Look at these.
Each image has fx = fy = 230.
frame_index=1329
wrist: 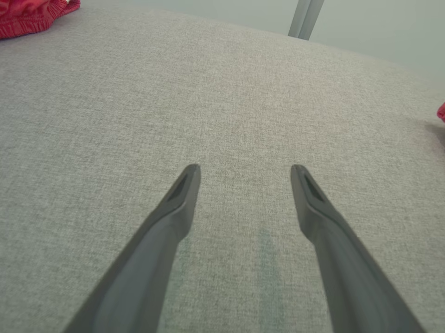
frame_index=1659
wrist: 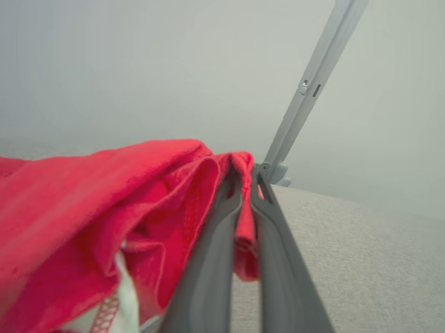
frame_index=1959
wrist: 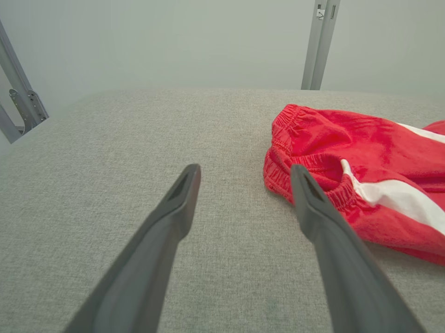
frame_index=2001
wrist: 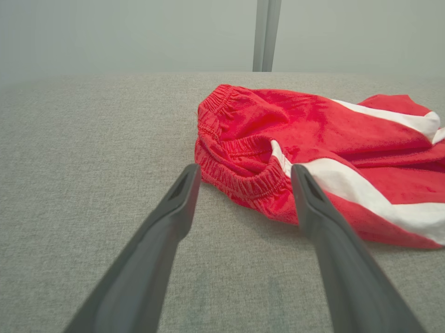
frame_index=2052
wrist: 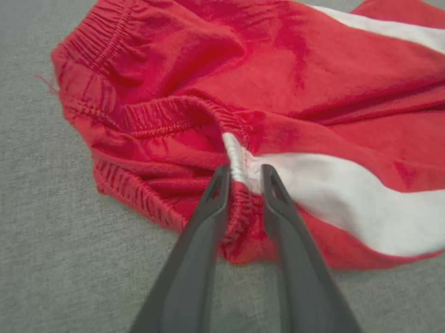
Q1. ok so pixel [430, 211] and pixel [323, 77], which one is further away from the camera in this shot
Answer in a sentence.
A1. I think pixel [323, 77].

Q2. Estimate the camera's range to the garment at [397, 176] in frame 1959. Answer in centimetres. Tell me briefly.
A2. Roughly 17.5 cm from the viewpoint.

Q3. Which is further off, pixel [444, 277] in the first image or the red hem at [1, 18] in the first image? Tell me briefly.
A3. Farther: the red hem at [1, 18] in the first image

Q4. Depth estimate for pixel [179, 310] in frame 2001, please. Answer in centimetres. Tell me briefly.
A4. Around 14.5 cm.

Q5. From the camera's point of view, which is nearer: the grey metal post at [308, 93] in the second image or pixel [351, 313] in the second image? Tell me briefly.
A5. Going with pixel [351, 313] in the second image.

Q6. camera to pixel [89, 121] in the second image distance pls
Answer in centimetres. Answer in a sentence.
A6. It's 60.4 cm away.

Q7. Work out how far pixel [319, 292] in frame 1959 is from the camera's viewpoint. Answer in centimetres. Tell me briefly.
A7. About 16.2 cm.

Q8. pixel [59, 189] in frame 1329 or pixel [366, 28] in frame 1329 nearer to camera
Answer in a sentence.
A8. Pixel [59, 189] in frame 1329 is closest.

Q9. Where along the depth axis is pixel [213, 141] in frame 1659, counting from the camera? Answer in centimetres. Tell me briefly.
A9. 64.0 cm.

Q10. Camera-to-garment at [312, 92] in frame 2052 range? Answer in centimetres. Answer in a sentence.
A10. The garment at [312, 92] in frame 2052 sits about 12.0 cm away.

